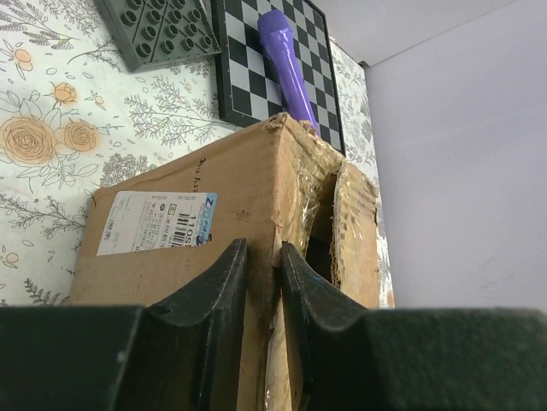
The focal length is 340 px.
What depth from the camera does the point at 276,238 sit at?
0.139 metres

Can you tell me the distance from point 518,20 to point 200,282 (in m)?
0.924

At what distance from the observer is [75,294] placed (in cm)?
25.4

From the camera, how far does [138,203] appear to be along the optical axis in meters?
0.219

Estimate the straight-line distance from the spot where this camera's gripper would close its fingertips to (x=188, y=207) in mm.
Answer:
55

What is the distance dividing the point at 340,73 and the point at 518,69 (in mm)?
368

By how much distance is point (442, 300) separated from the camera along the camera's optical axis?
29.73 inches

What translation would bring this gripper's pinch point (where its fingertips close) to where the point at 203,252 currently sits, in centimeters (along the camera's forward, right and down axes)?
(1.4, -2.9, 0.3)

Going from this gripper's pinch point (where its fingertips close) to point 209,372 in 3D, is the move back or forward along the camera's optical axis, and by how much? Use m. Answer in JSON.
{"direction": "back", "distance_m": 0.091}

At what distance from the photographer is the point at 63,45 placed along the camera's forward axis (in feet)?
0.976

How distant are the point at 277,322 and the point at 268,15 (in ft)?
1.488

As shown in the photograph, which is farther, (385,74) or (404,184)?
(385,74)

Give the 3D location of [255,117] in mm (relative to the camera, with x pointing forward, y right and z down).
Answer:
(460, -15, -124)

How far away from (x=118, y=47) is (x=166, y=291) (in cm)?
28.2

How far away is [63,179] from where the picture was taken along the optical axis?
0.919 feet

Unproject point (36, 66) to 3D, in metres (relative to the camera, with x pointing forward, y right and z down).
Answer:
(0.278, -0.194, -0.119)

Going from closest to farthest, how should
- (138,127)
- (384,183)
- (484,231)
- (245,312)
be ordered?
(245,312) < (138,127) < (484,231) < (384,183)

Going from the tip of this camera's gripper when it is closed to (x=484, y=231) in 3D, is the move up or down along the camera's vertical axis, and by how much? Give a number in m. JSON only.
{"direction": "down", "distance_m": 0.031}

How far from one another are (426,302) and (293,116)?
21.93 inches

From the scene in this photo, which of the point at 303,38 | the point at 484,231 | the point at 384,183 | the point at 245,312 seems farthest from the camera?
the point at 384,183

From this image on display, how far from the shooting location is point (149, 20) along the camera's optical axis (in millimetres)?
352

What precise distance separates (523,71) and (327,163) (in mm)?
761

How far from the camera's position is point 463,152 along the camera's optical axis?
0.750 meters

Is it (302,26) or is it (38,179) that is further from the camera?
(302,26)

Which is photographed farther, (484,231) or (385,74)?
(385,74)

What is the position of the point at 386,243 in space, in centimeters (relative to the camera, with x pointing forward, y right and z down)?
(81.9, 29.4, 8.5)

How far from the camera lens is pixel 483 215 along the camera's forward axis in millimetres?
716
